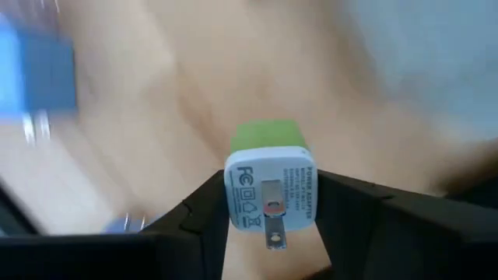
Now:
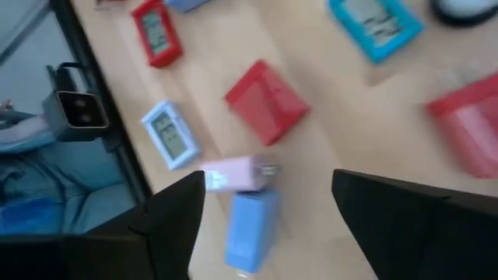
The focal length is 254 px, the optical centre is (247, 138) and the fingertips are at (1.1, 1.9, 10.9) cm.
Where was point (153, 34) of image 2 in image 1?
out of view
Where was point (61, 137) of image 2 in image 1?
out of view
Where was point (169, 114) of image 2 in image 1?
out of view
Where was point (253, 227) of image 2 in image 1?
[15, 73]
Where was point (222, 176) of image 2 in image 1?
out of view
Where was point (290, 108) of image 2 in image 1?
out of view
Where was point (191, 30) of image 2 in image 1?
out of view
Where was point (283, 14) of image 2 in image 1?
out of view
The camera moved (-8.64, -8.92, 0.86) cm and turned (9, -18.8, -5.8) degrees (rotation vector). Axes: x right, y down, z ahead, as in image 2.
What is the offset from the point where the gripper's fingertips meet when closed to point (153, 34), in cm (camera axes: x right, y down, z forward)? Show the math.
In image 1: out of view, so can't triangulate
Estimated depth: about 25.4 cm
Right of the camera = (x - centre x) * depth / focal length = (153 - 247) * 25.4 / 254 = -9.4 cm
Down from the camera = (y - centre y) * depth / focal length = (34 - 138) * 25.4 / 254 = -10.4 cm
From the fingertips = (right, down, depth) - fingertips = (-9.4, -10.4, 25.4) - (1.1, 1.9, 10.9) = (-10.5, -12.3, 14.5) cm
Between the fingers? no
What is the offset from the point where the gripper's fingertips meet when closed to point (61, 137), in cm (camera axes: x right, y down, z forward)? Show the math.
In image 1: out of view, so can't triangulate
Estimated depth: about 24.6 cm
Right of the camera: about -18.3 cm
Down from the camera: about -0.1 cm
From the fingertips = (right, down, depth) - fingertips = (-18.3, -0.1, 24.6) - (1.1, 1.9, 10.9) = (-19.4, -2.0, 13.7) cm
Between the fingers? no
